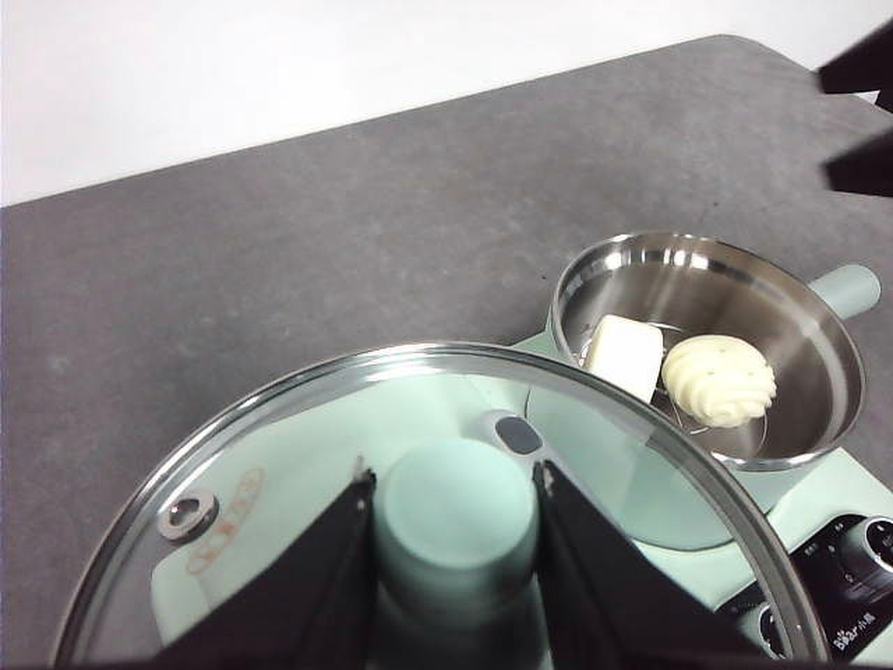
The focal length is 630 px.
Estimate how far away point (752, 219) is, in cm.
62.6
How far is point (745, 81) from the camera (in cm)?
81.4
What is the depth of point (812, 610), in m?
0.14
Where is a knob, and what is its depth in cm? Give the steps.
Pixel: (867, 545)
Edges: (866, 519), (866, 596)
Span in pixels = 596 - 519 = 77 px
True span ~ 3.8 cm
Distance from the camera = focal length * true span / span in pixels = 630 * 3.8 / 77 = 31.1 cm
